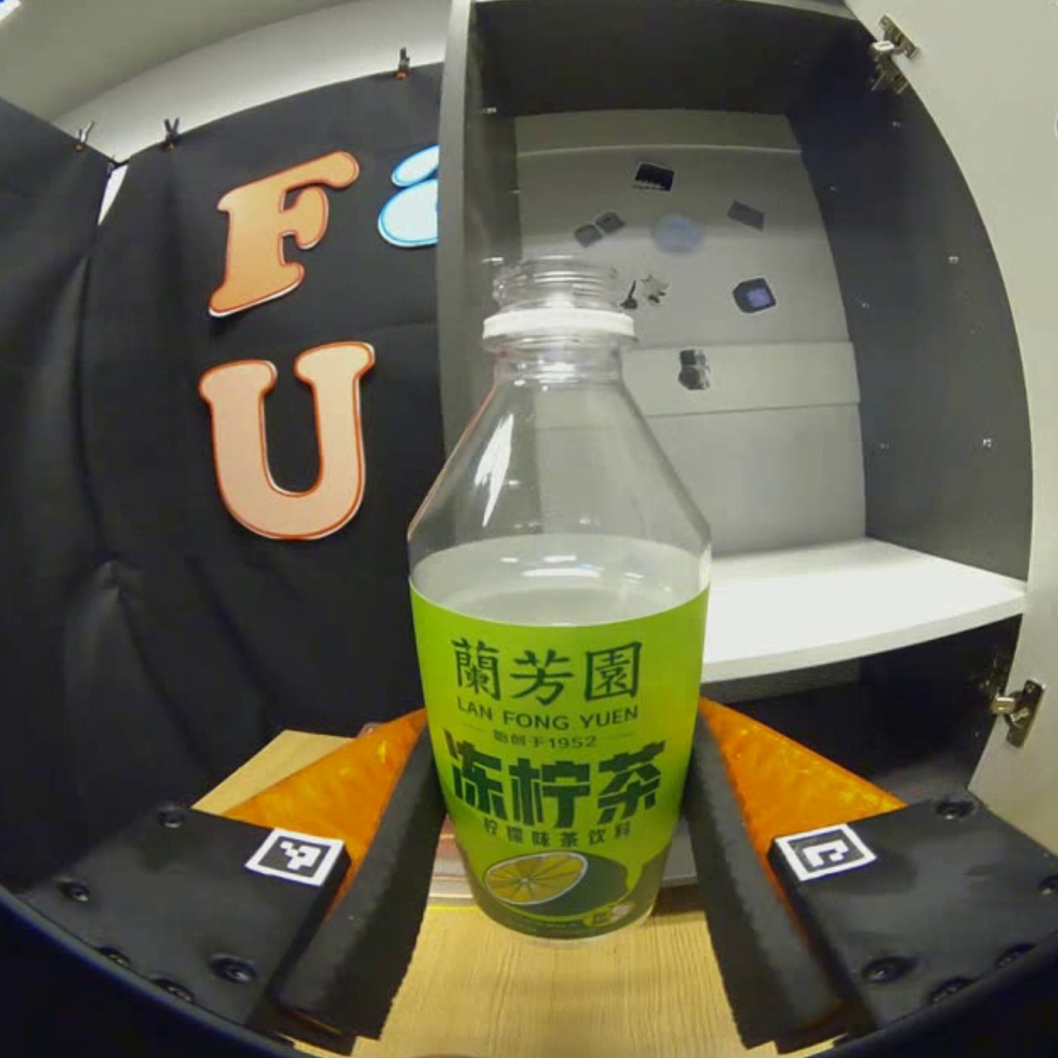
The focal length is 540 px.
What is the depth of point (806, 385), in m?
0.52
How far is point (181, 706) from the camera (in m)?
0.70
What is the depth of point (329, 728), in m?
0.74
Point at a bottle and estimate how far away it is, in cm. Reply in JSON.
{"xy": [559, 551], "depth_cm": 9.3}
